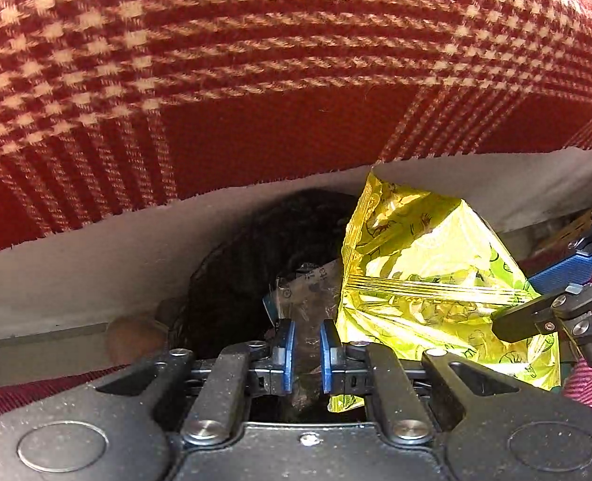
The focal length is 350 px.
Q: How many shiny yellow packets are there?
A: There is one shiny yellow packet.
Q: The spot at (238, 132) and the spot at (199, 224): which is further from the camera?
A: spot at (199, 224)
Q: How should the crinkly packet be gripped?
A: Gently pinch an edge or the raised seam.
Q: Quick one: the spot at (70, 178) or the spot at (200, 399), which is farther out from the camera?
A: spot at (70, 178)
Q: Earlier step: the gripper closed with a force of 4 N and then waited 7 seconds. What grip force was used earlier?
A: 4 N
Q: Camera-wise, the red-and-cream checked blanket at (265, 63) or the black bin bag at (242, 266), which is closer?
A: red-and-cream checked blanket
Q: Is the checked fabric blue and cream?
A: No, it's red and cream.
Q: Checking: how far is the spot at (345, 140) from my camera right now? (in mm) A rough figure will do. Just the number.
A: 184
